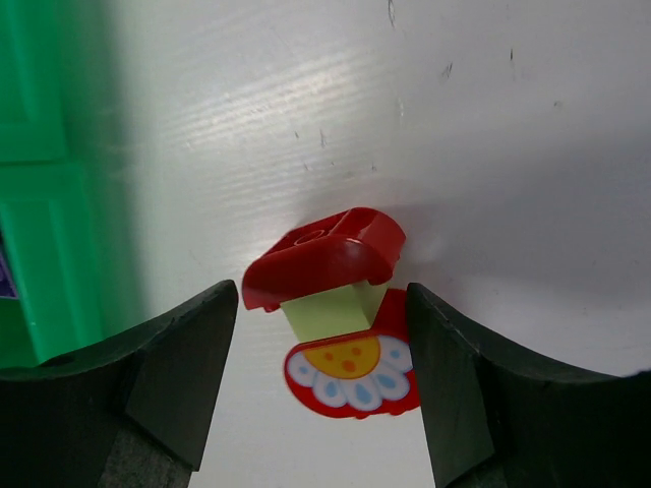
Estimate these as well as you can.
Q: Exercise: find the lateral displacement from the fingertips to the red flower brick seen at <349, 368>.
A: 1 centimeter right
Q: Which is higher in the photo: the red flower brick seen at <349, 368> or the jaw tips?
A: the jaw tips
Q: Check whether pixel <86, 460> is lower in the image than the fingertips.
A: yes
